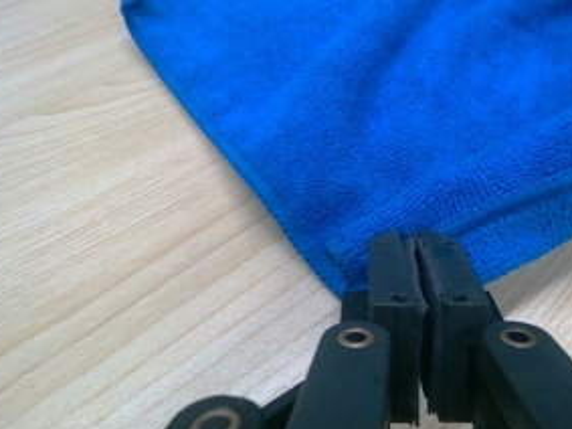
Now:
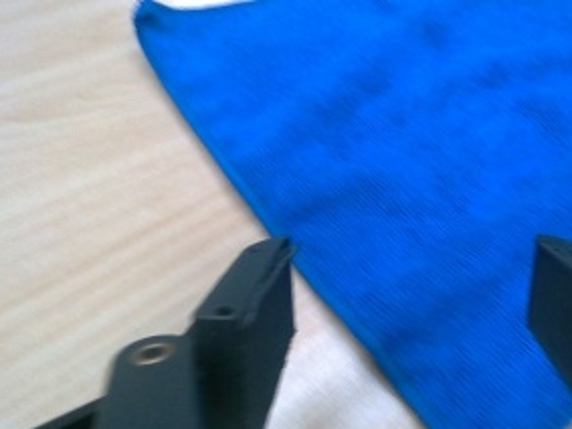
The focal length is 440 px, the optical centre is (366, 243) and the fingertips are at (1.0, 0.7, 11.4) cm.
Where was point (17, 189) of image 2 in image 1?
[42, 192]
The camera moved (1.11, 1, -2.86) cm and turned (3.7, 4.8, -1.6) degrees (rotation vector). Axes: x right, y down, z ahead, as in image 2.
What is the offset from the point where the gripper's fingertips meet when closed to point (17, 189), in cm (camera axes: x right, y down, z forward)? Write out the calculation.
Match in image 1: (42, 192)
Lens distortion: small
Without the rotation = (42, 192) rotated by (-3.7, -4.8, 1.6) degrees = (-15, 208)
Shift in x = -15 - 17 = -32 px
Pixels from centre = -15 - 366 = -381 px
Depth = (focal length × move right - pixels from centre × move ahead) / shift = (440 × 1.11 - (-381) × (-2.86)) / (-32) = (488.4 - 1089.66) / (-32) = -601.26 / (-32) = 18.8 cm
Right of the camera ≈ -15.1 cm
Down from the camera ≈ -2.3 cm
Offset = (right, down, depth) - fingertips = (-15.1, -2.3, 18.8) - (1.0, 0.7, 11.4) = (-16.1, -3.0, 7.4) cm
Is that point where the fingertips would close? no
